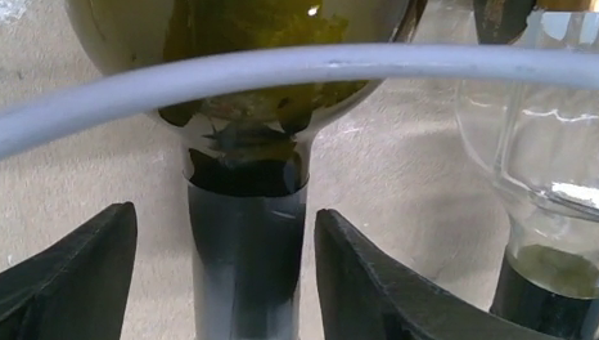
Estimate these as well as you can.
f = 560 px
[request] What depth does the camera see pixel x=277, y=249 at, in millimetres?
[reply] 127mm
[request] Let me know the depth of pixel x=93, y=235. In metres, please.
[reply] 0.111m
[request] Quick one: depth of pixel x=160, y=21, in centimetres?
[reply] 8.7cm
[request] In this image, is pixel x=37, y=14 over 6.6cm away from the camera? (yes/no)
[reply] yes
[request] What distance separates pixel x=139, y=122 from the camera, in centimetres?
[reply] 16.5cm
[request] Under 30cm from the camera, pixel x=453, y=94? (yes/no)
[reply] yes
